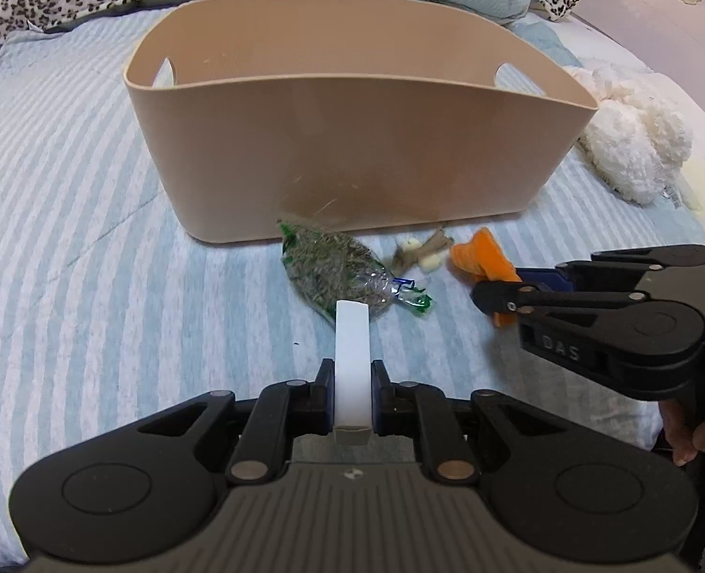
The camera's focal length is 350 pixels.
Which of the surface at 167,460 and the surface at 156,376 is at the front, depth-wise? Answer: The surface at 167,460
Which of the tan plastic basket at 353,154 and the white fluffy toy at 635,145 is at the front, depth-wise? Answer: The tan plastic basket
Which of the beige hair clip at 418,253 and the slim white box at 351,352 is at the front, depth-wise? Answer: The slim white box
